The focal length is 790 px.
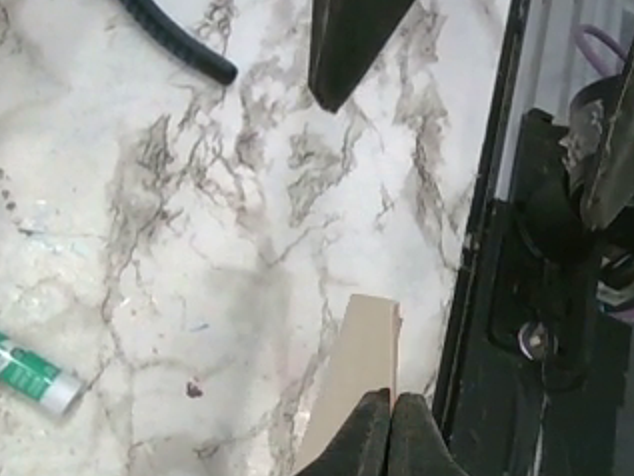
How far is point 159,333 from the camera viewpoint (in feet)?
1.457

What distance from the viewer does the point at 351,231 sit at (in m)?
0.510

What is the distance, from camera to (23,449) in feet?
1.310

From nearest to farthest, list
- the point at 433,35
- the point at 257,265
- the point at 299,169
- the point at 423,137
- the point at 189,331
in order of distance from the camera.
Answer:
the point at 189,331 < the point at 257,265 < the point at 299,169 < the point at 423,137 < the point at 433,35

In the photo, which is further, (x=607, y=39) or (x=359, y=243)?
(x=607, y=39)

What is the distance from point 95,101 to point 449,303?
0.248m

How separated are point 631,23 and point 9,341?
0.571 m

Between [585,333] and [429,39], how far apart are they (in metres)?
0.250

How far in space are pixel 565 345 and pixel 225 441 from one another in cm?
23.8

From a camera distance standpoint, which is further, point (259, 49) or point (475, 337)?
point (259, 49)

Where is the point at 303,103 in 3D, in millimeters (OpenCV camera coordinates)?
(-8, -89, 539)

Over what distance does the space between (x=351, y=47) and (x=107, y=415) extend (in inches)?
10.39

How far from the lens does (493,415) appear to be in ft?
1.600

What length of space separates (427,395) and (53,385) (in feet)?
0.701

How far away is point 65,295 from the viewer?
43.7 centimetres

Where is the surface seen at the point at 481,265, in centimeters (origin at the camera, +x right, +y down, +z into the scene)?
(11.2, 1.8, 52.9)

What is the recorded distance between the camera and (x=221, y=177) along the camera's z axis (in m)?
0.497

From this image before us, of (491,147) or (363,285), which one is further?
(491,147)

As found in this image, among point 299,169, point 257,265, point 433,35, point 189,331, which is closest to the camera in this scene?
point 189,331

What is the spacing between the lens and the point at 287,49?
55.3 cm

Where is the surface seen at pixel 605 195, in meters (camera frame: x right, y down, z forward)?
(0.068, -0.010, 0.179)

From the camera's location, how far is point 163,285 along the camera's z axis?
45.7cm

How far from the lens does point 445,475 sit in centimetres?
9.8
